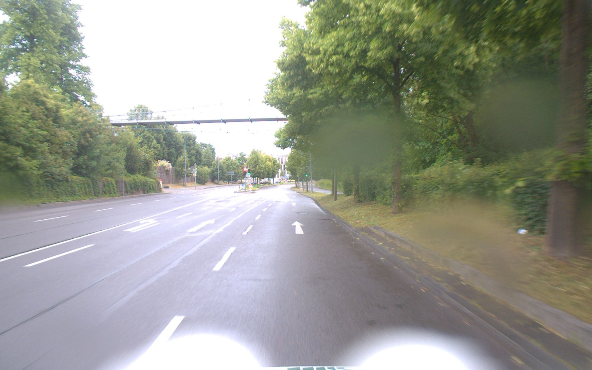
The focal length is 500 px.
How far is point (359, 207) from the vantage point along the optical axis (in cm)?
2346

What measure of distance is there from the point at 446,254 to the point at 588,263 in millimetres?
2502

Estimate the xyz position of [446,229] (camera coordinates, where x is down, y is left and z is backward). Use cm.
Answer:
(106, -338, -1156)

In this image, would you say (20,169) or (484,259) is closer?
(484,259)

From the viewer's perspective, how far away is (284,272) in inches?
347

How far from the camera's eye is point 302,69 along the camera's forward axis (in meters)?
16.2

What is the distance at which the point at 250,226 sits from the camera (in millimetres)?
17779

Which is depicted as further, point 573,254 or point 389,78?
point 389,78

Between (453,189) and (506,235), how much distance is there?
12.2 ft

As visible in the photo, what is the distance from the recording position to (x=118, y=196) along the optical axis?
127ft

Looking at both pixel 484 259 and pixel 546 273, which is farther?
pixel 484 259

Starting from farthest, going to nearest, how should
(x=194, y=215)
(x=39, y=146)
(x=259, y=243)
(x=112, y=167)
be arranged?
1. (x=112, y=167)
2. (x=39, y=146)
3. (x=194, y=215)
4. (x=259, y=243)

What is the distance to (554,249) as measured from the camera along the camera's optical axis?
22.0 ft

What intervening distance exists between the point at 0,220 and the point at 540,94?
72.0 ft

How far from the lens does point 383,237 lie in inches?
506

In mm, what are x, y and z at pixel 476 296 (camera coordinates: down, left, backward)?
(1353, -2175, -6158)

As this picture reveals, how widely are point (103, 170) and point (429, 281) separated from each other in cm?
3320

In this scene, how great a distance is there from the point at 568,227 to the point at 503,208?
326cm

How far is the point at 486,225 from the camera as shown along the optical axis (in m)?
11.0

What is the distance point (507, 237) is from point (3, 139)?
23.3m

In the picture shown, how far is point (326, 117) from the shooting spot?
23.6 metres

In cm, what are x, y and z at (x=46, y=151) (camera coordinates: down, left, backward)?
(-157, 1357, -2655)

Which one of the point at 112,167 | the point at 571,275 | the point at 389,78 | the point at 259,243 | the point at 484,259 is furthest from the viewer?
the point at 112,167
